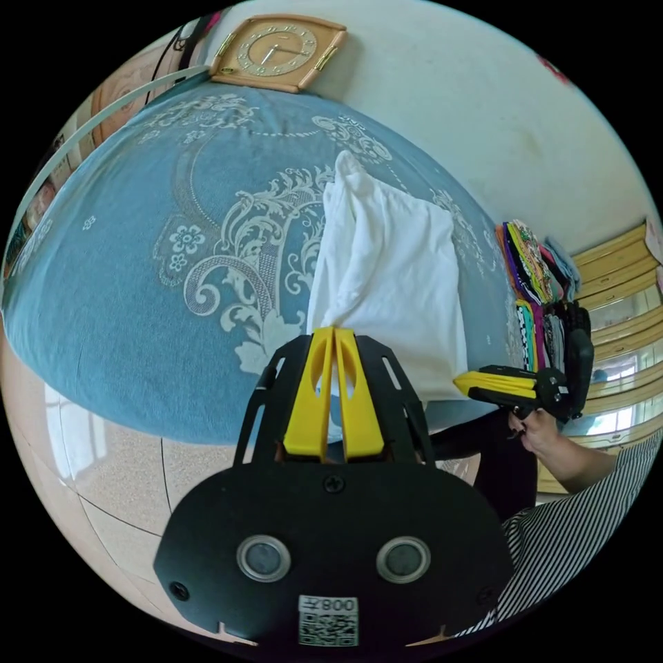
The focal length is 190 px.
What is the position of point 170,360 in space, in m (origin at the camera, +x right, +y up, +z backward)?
(-0.229, -0.034, -0.214)

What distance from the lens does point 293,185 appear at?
374 millimetres

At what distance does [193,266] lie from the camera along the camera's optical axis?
0.25m

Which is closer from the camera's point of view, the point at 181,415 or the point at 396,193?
the point at 181,415

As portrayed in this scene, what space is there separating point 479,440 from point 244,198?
4.089 feet

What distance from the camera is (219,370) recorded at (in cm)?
24.2

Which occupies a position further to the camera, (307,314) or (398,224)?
(398,224)

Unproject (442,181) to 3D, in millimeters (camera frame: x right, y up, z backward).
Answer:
(672, 961, -847)

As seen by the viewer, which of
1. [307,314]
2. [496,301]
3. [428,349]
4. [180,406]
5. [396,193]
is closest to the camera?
[180,406]

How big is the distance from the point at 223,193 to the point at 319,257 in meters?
0.25

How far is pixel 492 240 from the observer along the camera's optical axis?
1044 mm

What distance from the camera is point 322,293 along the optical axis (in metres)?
0.34

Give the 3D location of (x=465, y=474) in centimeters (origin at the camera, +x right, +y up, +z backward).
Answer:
(163.9, -170.6, -169.6)

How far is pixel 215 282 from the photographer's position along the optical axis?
0.870 feet

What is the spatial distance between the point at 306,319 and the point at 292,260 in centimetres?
11.7

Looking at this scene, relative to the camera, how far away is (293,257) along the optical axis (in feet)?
1.10

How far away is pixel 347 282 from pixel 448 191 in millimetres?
1123

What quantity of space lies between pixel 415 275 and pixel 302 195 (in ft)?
1.13

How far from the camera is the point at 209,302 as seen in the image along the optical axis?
0.26m

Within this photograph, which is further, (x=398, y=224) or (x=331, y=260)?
(x=398, y=224)

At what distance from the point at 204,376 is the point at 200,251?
0.672 ft

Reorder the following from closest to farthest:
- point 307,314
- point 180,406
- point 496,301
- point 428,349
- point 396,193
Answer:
point 180,406, point 307,314, point 428,349, point 396,193, point 496,301

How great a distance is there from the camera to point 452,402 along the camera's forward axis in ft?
1.45
